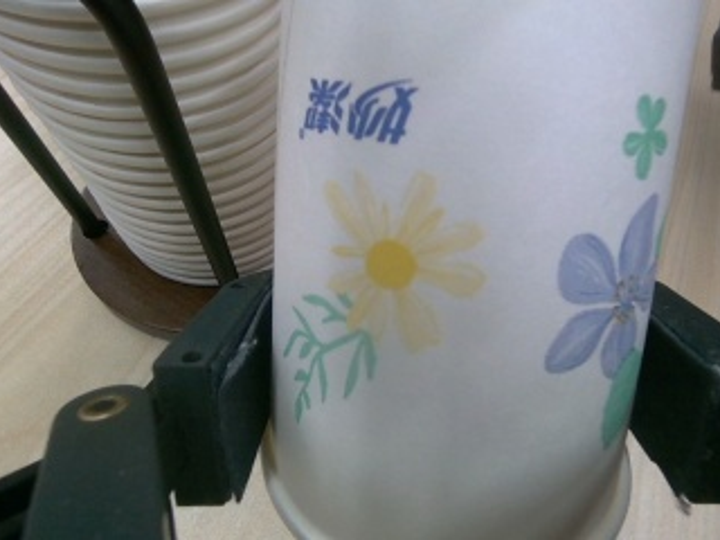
(1) How far into the scene is the spot at pixel x=664, y=374, counting from the camera? (Unit: m) Roughly is fine.
Solution: 0.06 meters
(2) Let me know the depth of the spot at pixel x=367, y=30. (Unit: m) Roughly is fine.
Solution: 0.05 meters
(3) If I'm looking through this camera, how far away is the spot at pixel x=606, y=154? (Unit: m) Roughly is fine.
Solution: 0.05 meters
(4) What's the depth to the spot at pixel x=284, y=194? (Unit: m) Roughly is fine.
Solution: 0.06 meters
(5) Please determine whether the spot at pixel x=212, y=282 is closer to the camera than the spot at pixel x=595, y=455. True or false?
Solution: false
(6) Could you estimate how far the spot at pixel x=214, y=322 is from the camera? (Unit: m) Roughly is fine.
Solution: 0.07 meters
(7) If I drew a straight line from the spot at pixel x=214, y=322 to the spot at pixel x=664, y=374, how long would it be? (Unit: m) Roughly is fine.
Solution: 0.06 meters
